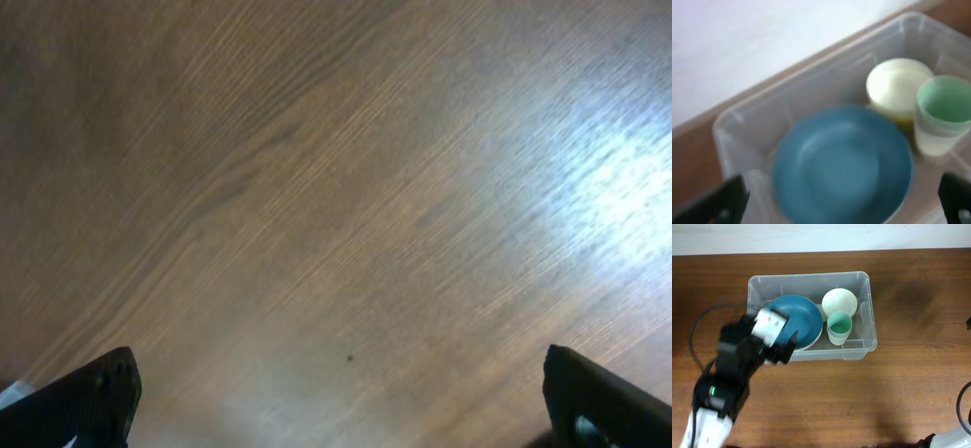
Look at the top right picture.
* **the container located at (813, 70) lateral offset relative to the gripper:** left 2.0 inches
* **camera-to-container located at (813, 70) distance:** 13.0 inches
